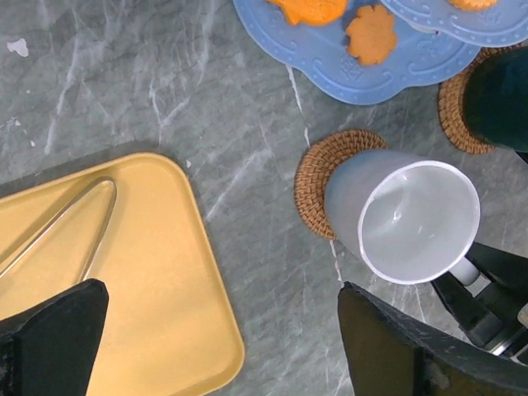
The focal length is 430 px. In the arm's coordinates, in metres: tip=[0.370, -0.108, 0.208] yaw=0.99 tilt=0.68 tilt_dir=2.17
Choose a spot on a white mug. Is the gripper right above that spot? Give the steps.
White mug: at (401, 198)
Going straight down, the gripper lands at: (156, 198)
Error right in the picture ≈ 0.202 m
Error up in the picture ≈ -0.004 m
Picture right, in the arm's axes = (cos(yaw), sin(yaw)) = (cos(0.99), sin(0.99)) = (0.549, 0.836)
Picture up, in the arm's axes = (-sin(yaw), cos(yaw)) = (-0.836, 0.549)
Move = error right × picture right + error up × picture up = 0.202 × (0.549, 0.836) + (-0.004) × (-0.836, 0.549) = (0.114, 0.167) m
Target = tip + move = (0.370, -0.108) + (0.114, 0.167) = (0.484, 0.059) m
Distance to move = √(0.114² + 0.167²) = 0.202 m
Lined up (within 0.02 m)? 0.202 ≥ 0.02, so no
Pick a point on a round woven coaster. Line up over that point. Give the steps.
Round woven coaster: at (332, 151)
Going straight down, the gripper lands at: (156, 198)
Error right in the picture ≈ 0.147 m
Error up in the picture ≈ 0.034 m
Picture right, in the arm's axes = (cos(yaw), sin(yaw)) = (cos(0.99), sin(0.99)) = (0.549, 0.836)
Picture up, in the arm's axes = (-sin(yaw), cos(yaw)) = (-0.836, 0.549)
Move = error right × picture right + error up × picture up = 0.147 × (0.549, 0.836) + 0.034 × (-0.836, 0.549) = (0.052, 0.142) m
Target = tip + move = (0.370, -0.108) + (0.052, 0.142) = (0.422, 0.034) m
Distance to move = √(0.052² + 0.142²) = 0.151 m
Lined up already (within 0.02 m)? 0.151 ≥ 0.02, so no
